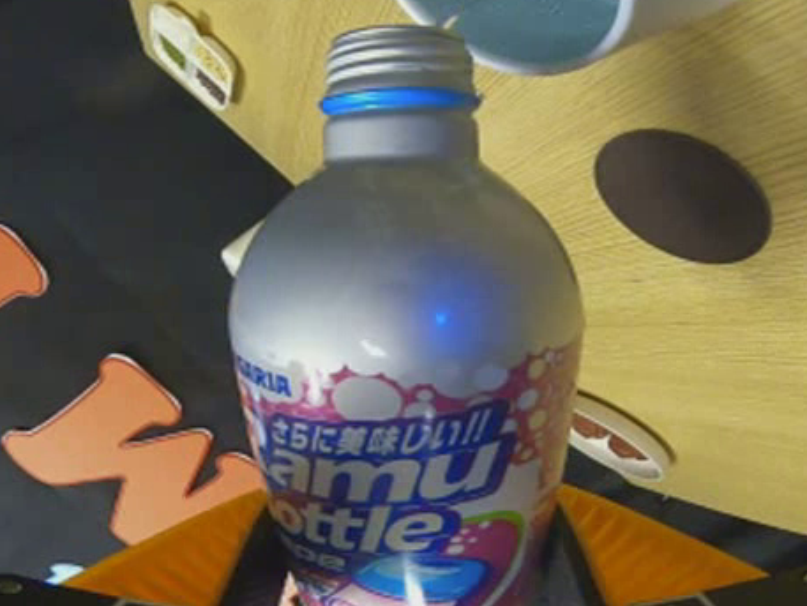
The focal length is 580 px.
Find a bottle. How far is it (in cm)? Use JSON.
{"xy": [407, 303], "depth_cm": 8.2}
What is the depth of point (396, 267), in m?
0.083
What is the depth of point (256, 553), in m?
0.111
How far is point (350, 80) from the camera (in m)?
0.091
